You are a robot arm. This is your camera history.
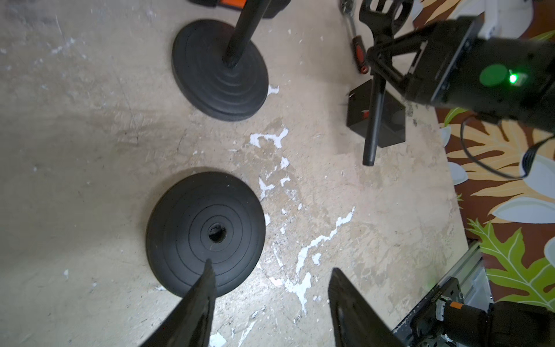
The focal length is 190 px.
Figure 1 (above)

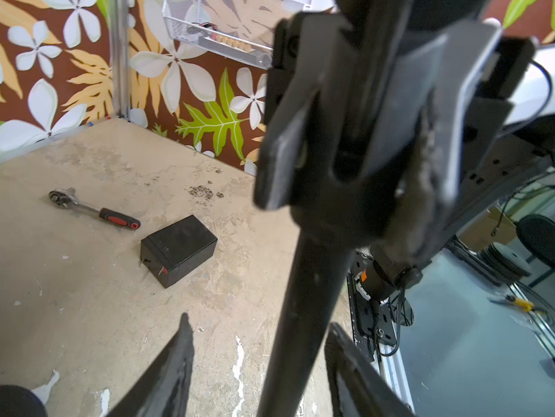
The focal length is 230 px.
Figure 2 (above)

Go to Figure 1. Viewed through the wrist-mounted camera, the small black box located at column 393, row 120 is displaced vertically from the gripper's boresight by 1.2 centimeters up.
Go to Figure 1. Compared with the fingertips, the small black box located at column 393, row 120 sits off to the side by 19.9 centimeters to the right.
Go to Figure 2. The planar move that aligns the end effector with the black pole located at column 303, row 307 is 1.2 centimeters to the right and 3.0 centimeters up.
